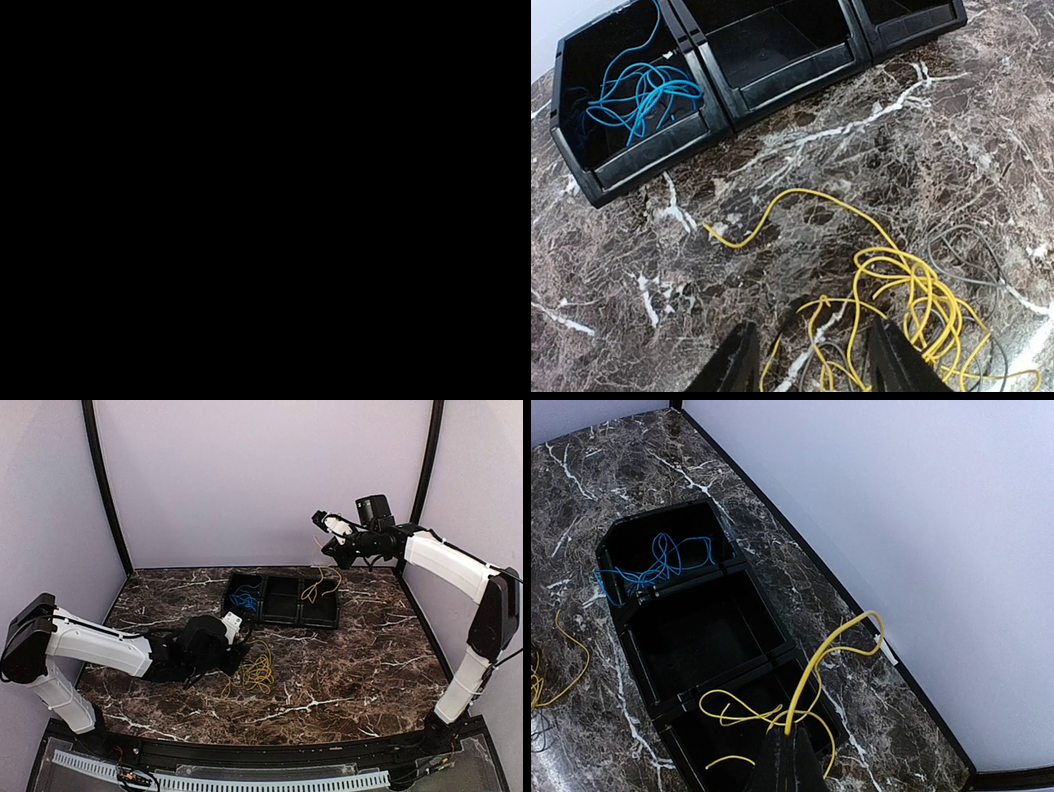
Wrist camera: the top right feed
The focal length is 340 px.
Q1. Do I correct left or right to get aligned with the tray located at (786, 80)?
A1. Pretty sure it's left.

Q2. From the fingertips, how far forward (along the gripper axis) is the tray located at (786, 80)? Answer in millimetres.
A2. Around 179 millimetres forward.

